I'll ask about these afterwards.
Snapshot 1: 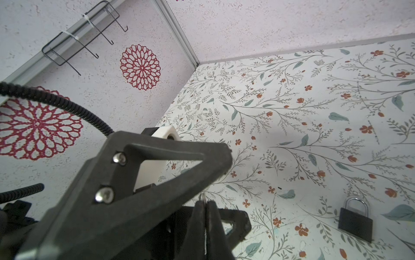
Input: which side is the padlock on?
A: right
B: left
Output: A
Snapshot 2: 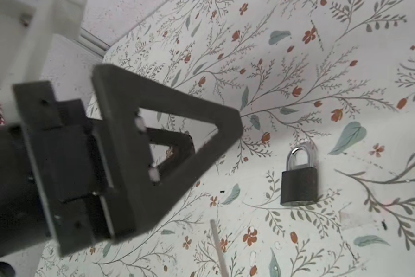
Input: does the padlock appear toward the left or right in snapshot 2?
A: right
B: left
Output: A
